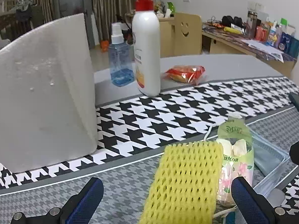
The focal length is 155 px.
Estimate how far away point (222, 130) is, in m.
0.173
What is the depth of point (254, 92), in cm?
29.2
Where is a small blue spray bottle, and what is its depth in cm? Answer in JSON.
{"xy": [120, 61], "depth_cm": 25.7}
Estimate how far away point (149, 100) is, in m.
0.259
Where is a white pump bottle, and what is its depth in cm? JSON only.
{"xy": [146, 54], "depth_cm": 20.6}
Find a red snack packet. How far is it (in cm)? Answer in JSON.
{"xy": [186, 72], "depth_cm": 28.7}
